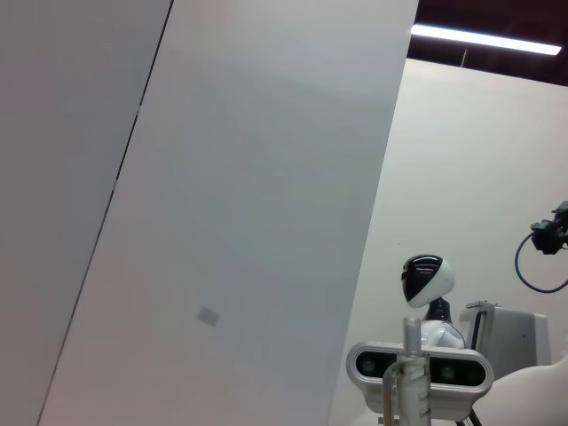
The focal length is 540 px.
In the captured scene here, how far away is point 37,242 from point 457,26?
3.807 m

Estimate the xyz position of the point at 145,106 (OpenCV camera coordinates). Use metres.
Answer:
(-0.213, -0.176, 0.874)

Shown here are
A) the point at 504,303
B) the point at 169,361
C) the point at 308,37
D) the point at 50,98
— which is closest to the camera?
the point at 50,98

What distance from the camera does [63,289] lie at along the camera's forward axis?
772 millimetres

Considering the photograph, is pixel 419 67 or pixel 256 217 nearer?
pixel 256 217

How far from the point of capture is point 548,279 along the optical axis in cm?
276.0

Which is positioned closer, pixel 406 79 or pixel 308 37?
pixel 308 37

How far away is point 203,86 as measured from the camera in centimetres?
87.7

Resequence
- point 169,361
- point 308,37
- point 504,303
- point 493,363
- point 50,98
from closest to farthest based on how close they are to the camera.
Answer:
point 50,98 → point 169,361 → point 308,37 → point 493,363 → point 504,303

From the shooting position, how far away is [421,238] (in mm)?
2802

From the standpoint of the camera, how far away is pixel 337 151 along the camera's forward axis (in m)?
0.834

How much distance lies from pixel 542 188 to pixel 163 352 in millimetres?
2612

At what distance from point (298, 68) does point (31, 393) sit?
62.1 cm

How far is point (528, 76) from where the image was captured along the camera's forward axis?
4094 mm

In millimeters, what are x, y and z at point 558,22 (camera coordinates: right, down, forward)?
(1807, -1245, 3510)

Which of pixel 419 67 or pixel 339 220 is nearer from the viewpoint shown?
pixel 339 220

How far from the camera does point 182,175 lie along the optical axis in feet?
2.773

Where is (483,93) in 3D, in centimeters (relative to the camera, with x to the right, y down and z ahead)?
(113.1, -67.3, 300.7)

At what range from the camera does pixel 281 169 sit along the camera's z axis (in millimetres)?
835

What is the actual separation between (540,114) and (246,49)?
101.11 inches

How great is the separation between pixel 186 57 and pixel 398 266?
2.088 meters

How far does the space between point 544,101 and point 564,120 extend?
0.147m

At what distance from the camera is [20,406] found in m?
0.729
